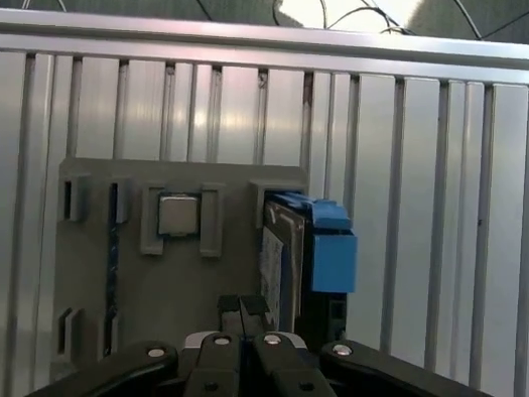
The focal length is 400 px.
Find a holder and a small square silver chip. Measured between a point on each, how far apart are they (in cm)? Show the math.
Holder: pixel (96, 301), depth ≈ 32.7 cm
Small square silver chip: pixel (178, 213), depth ≈ 32.2 cm
Gap across the image ≈ 10.1 cm
Depth gap = 32.7 − 32.2 = 0.5 cm
Distance = √(gap across the image² + depth gap²) = √(10.1² + 0.5²) = 10.1 cm
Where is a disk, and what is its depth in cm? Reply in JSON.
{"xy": [290, 252], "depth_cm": 20.5}
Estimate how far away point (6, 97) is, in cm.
34.1
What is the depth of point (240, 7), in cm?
119.6
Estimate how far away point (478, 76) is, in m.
0.347
